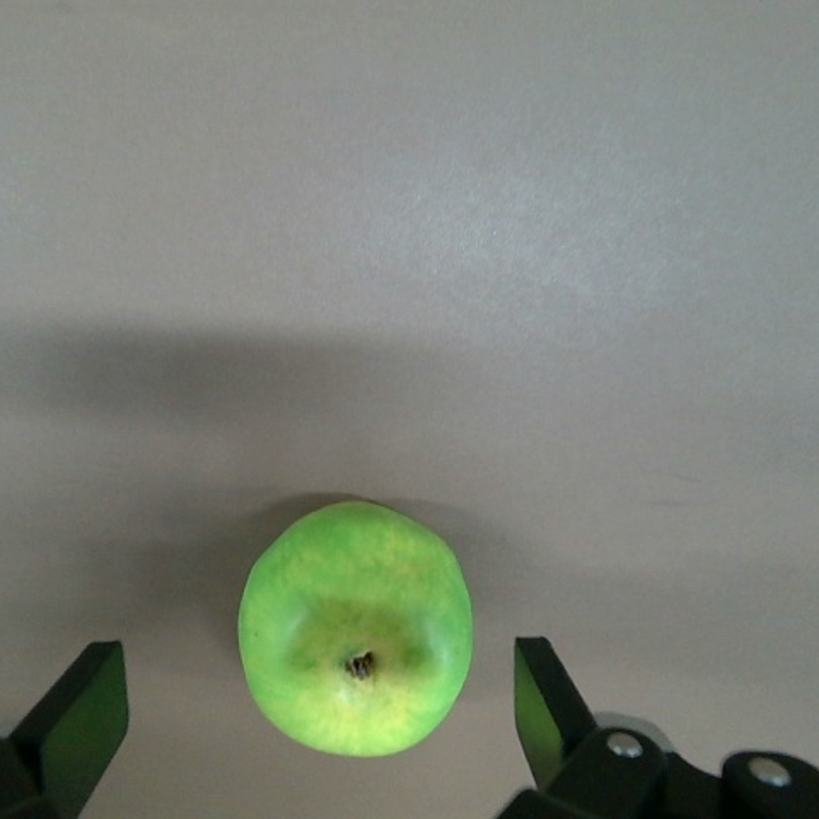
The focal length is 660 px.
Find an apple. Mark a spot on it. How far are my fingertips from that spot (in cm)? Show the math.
Where the fingertips would meet: at (320, 652), depth ≈ 16.4 cm
Apple: at (355, 628), depth ≈ 19.0 cm
Ahead = object depth - fingertip depth = 19.0 - 16.4 = 2.6 cm
Right of the fingertips ≈ 0.8 cm
Down from the fingertips ≈ 0.3 cm
Distance = √(ahead² + right² + down²) = √(2.6² + 0.8² + 0.3²) = 2.7 cm
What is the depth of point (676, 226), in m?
0.231
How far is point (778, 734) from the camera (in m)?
0.261
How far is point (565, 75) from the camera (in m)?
0.224
